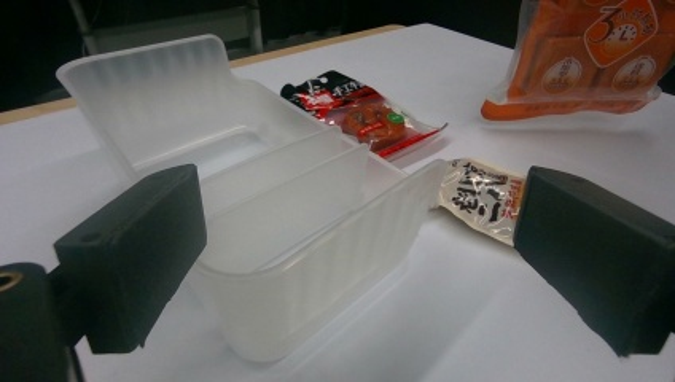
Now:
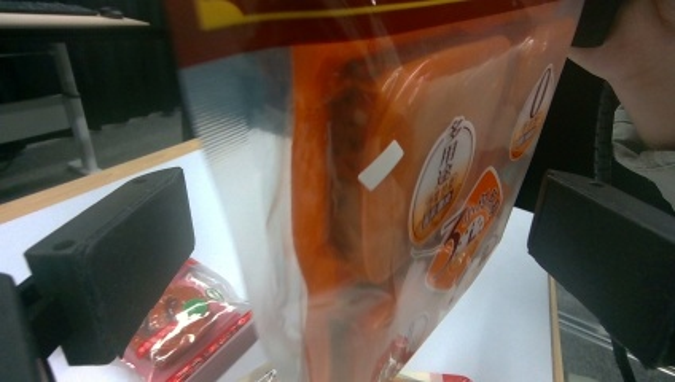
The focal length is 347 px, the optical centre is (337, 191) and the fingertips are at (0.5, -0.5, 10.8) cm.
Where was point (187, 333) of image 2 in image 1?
[391, 130]
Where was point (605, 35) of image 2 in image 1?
out of view
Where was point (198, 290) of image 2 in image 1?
[393, 111]
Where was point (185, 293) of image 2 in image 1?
[386, 110]
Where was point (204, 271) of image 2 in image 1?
[392, 103]
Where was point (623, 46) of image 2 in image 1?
out of view
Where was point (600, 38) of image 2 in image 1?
out of view
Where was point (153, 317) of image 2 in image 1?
[368, 117]
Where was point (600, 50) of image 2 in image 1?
out of view
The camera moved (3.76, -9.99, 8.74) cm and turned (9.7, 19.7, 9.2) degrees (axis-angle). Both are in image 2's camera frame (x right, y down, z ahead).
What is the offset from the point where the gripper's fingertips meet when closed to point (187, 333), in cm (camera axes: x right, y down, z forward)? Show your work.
Match in image 1: (391, 130)
Lens distortion: small
Without the rotation = (391, 130) rotated by (-9.7, -19.7, -9.2) degrees = (265, 191)
Disparity in y = 191 - 333 = -142 px
Pixels from centre = 191 - 191 = 0 px
Depth = (focal length * move down - pixels from centre * move ahead) / disparity = (347 * (-9.99) - 0 * 8.74) / (-142) = (-3466.53 - 0) / (-142) = -3466.53 / (-142) = 24.4 cm
Right of the camera: about -10.7 cm
Down from the camera: about 10.1 cm
From the fingertips = (right, down, depth) - fingertips = (-10.7, 10.1, 24.4) - (0.5, -0.5, 10.8) = (-11.2, 10.6, 13.6) cm
Between the fingers? no
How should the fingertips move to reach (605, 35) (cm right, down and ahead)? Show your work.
Match in image 1: out of view, so can't triangulate
Depth by eye: about 20.9 cm
Right of the camera: about 16.4 cm
Down from the camera: about -9.5 cm
From the fingertips = (right, down, depth) - fingertips = (16.4, -9.5, 20.9) - (0.5, -0.5, 10.8) = (15.9, -9.0, 10.1) cm
Between the fingers? no
